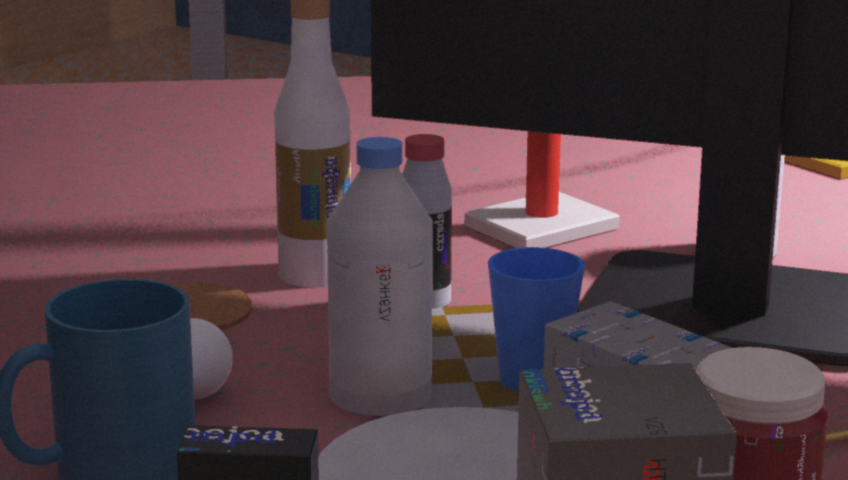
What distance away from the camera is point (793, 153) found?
121.1cm

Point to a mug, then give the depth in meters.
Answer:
[111, 381], 0.947 meters

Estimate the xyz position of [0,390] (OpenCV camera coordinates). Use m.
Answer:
(-0.245, 0.087, 0.948)

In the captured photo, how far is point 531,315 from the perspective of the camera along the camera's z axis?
1.097 m

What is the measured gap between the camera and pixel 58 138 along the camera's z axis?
1.715 meters

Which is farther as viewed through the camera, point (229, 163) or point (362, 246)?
point (229, 163)

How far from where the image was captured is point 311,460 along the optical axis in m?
0.830

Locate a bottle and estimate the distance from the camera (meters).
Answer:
(380, 288), 1.059 meters

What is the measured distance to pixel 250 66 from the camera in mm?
4837

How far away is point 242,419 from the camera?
3.569 ft

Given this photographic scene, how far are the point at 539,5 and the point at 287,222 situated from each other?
263 millimetres

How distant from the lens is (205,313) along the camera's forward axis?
1.252m

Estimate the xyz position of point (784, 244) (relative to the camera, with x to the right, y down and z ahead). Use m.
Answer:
(0.311, 0.004, 1.416)

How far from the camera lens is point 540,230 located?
1.402 metres

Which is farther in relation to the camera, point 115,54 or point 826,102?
point 115,54

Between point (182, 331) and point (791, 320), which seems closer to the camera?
point (182, 331)

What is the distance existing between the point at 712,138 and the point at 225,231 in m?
0.460

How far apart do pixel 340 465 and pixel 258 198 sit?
571 millimetres

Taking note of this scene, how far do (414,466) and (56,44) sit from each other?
4141 mm
